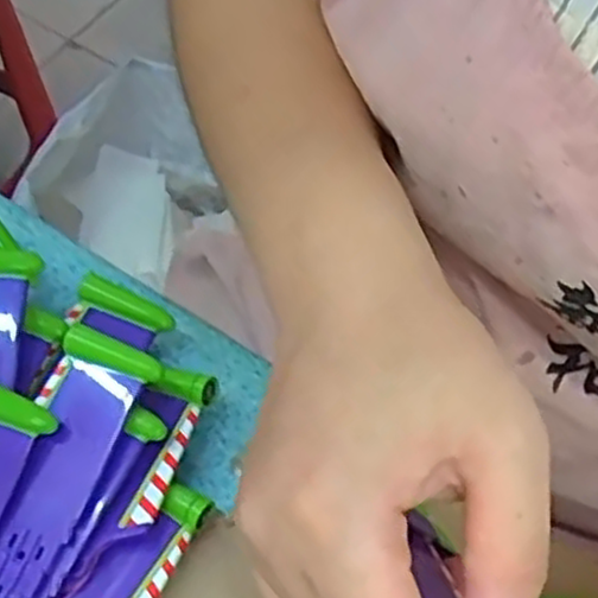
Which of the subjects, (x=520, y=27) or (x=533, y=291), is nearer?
(x=520, y=27)

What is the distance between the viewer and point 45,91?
140.7 centimetres

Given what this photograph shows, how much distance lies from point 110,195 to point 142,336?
1.822 ft

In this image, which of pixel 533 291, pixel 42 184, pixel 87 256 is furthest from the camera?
pixel 42 184

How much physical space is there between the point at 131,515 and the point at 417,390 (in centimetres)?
13.2

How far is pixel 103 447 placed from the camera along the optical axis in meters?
0.30

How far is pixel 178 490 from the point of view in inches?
12.01

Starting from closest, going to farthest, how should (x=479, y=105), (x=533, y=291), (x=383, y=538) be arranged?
1. (x=383, y=538)
2. (x=479, y=105)
3. (x=533, y=291)

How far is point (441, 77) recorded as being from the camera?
26.3 cm

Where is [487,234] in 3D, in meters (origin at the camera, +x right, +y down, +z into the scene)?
(0.059, -0.020, 0.285)

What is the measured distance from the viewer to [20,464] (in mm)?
294

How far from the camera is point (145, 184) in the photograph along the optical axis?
2.905 feet

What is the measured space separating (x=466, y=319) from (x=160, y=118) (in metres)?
0.72

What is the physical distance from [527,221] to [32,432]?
17.2 cm

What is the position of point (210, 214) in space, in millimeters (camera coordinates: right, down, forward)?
(-90, -85, 908)

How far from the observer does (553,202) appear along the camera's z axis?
0.26 m

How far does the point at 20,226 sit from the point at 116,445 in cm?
12.4

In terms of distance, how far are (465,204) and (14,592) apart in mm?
191

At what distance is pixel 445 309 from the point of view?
23.4 cm

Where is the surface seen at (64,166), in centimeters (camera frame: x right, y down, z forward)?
(-21.3, -12.0, 81.6)

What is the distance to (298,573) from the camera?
0.676 ft

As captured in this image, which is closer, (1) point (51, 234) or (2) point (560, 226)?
(2) point (560, 226)

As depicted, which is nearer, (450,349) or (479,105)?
(450,349)
